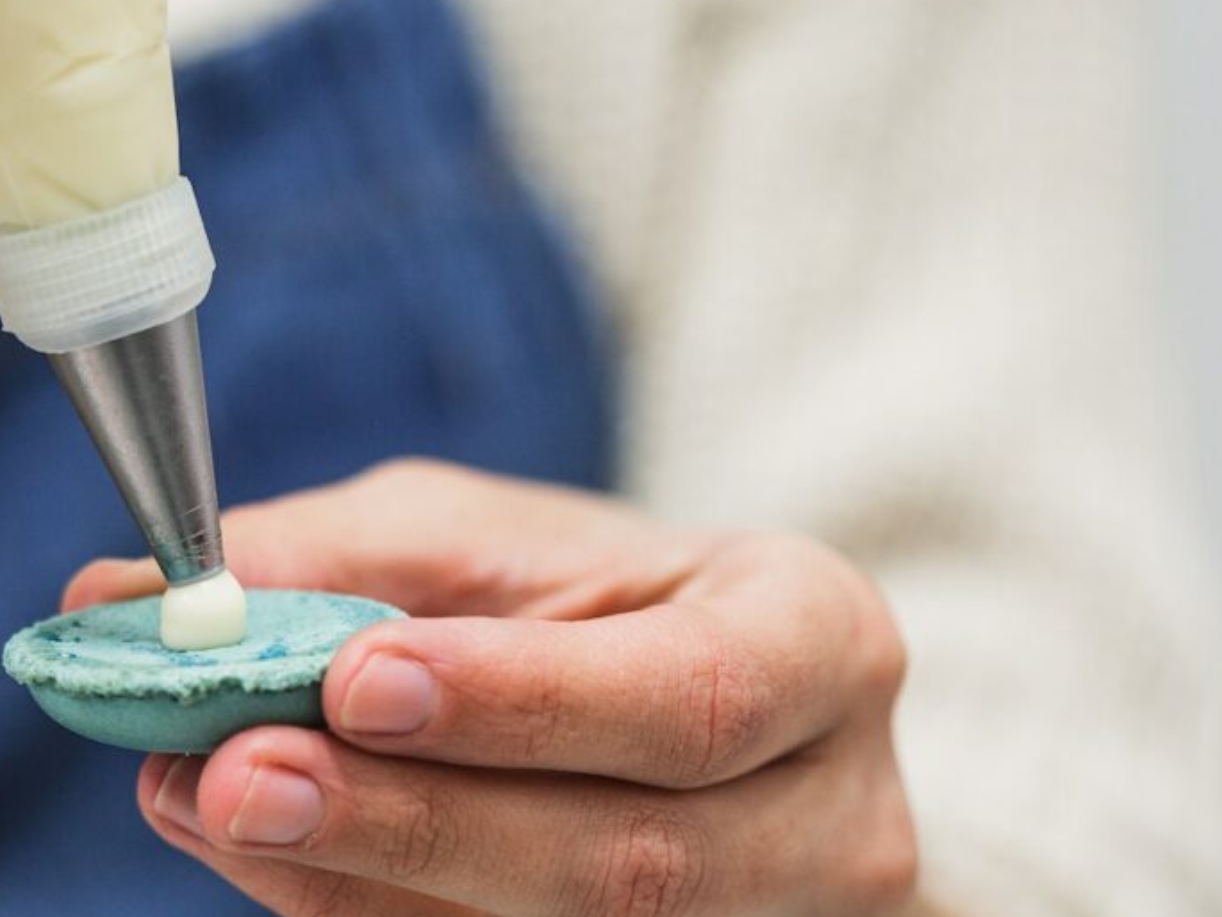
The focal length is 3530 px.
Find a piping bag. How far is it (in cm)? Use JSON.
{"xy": [36, 49], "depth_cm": 38.1}
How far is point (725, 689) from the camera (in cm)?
41.4
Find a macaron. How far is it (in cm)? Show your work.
Location: (186, 682)
Edge pixels: (8, 673), (404, 614)
Size in pixels = √((404 − 8)² + (673 − 614)²) = 400 px
True size ≈ 4.5 cm
Depth = focal length × true size ÷ size in pixels = 3530 × 4.5 ÷ 400 = 39.7 cm
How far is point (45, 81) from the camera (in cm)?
38.3
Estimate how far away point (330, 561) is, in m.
0.46
